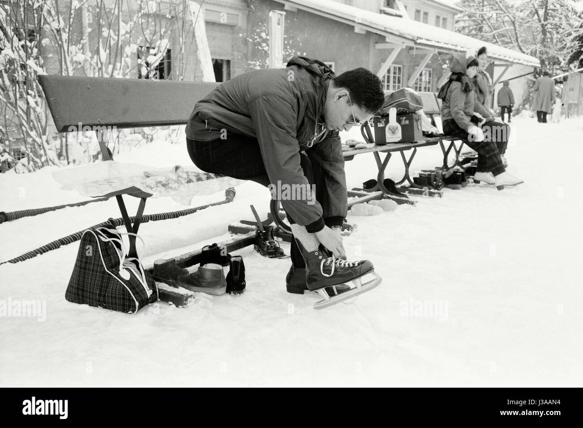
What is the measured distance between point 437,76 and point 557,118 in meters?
4.79

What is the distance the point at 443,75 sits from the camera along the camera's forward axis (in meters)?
19.7

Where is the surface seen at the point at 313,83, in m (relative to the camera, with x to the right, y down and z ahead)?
(0.09, -0.57, 2.26)

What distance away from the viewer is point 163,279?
8.57ft

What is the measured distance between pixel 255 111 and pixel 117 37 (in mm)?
5176

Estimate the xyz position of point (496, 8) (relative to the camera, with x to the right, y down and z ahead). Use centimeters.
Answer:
(1081, -1085, 2730)

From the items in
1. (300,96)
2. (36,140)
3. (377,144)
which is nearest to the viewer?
(300,96)

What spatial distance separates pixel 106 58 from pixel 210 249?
4.90 metres

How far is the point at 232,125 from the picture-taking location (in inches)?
94.2

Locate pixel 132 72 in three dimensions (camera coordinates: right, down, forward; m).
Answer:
(-2.14, -1.91, 6.98)

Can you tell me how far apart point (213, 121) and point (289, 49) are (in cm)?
1126

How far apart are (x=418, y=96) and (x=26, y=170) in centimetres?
442

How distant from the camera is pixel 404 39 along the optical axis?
40.9ft

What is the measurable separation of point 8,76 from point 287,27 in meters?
8.87

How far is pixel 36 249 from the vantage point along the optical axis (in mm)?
3074

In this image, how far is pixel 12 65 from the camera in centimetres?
561

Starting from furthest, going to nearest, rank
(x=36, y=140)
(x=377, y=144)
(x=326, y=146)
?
(x=36, y=140) > (x=377, y=144) > (x=326, y=146)

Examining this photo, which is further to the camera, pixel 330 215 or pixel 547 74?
pixel 547 74

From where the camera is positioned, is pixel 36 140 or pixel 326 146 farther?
pixel 36 140

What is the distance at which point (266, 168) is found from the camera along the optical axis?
2.16m

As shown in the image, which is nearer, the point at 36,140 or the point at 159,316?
the point at 159,316

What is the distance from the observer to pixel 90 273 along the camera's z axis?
7.70ft

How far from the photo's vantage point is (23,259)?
2.96 m
